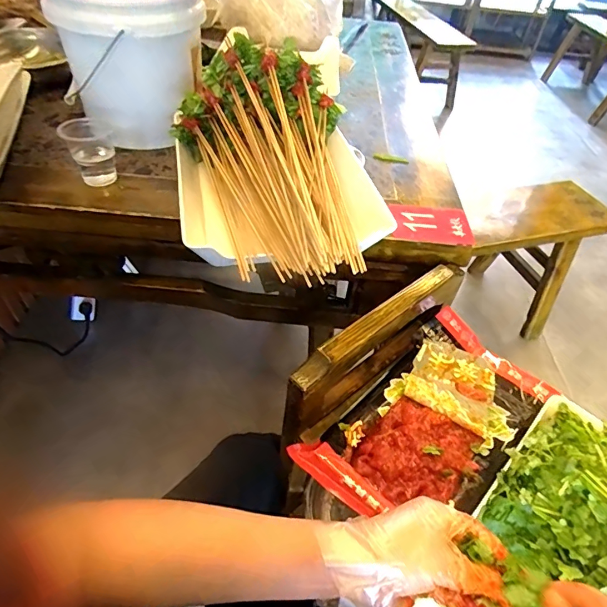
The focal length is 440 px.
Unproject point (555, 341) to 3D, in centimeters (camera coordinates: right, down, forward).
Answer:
(83.2, 12.4, 144.4)

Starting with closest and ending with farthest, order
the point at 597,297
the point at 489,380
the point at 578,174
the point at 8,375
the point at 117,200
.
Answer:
the point at 489,380
the point at 117,200
the point at 8,375
the point at 597,297
the point at 578,174

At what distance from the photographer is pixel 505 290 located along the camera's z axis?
1526 mm

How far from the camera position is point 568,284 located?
5.262 ft

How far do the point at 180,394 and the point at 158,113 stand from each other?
0.791 metres

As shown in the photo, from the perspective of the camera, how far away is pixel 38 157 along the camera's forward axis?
2.515 ft

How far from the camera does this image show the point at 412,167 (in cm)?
69.7

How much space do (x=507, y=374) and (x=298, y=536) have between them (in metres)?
0.369

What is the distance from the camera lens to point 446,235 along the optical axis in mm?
574

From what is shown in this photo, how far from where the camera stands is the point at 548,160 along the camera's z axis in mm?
2373

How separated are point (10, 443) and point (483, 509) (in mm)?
1373

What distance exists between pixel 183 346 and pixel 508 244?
100.2 cm

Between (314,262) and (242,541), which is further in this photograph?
(314,262)

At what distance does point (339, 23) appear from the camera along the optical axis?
3.663 ft

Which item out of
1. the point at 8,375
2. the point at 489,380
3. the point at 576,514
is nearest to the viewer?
the point at 576,514

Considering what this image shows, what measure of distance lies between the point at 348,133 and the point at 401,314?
0.432 metres

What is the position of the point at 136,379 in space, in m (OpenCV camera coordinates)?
(-0.518, 0.237, 1.357)

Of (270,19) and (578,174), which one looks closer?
(270,19)

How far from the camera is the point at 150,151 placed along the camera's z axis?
741 millimetres

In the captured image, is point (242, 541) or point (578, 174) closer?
point (242, 541)

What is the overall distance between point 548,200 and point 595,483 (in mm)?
1027

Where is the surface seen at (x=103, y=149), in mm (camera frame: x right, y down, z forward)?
(-305, -235, 667)

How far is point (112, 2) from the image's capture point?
2.169 feet
